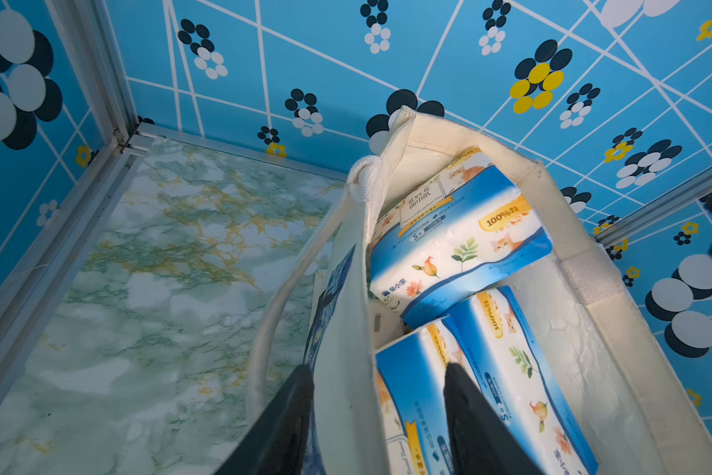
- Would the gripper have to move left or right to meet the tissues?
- right
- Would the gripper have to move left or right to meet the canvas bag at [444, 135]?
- right
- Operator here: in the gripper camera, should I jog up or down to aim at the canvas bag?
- up
